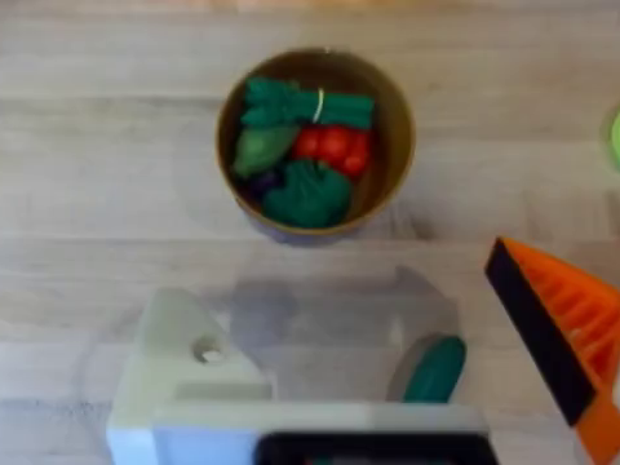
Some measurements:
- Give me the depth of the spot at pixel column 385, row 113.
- I'd say 14.2 in.
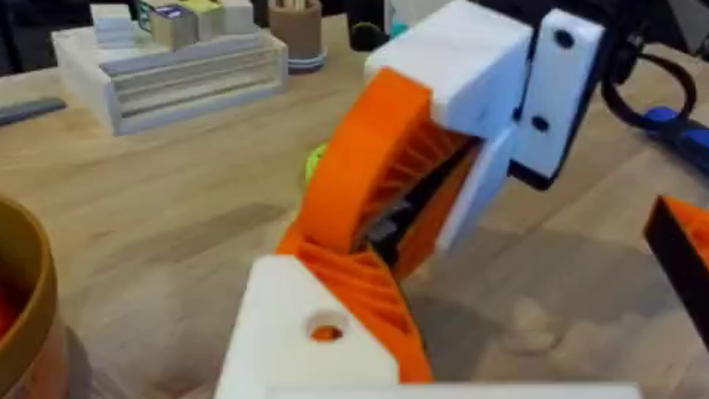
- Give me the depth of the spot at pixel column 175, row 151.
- I'd say 18.8 in.
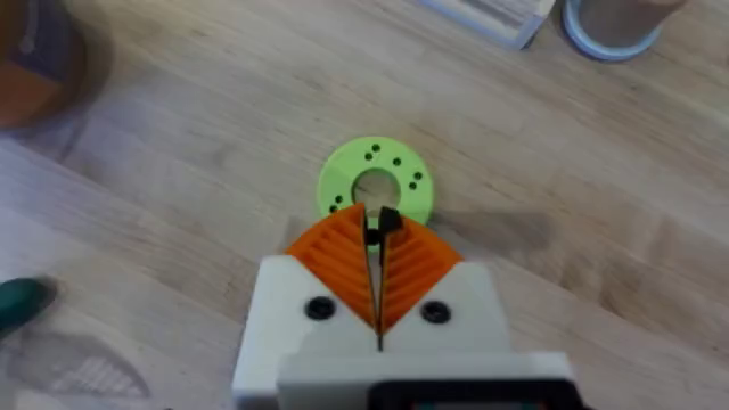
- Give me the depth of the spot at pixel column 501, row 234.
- I'd say 13.0 in.
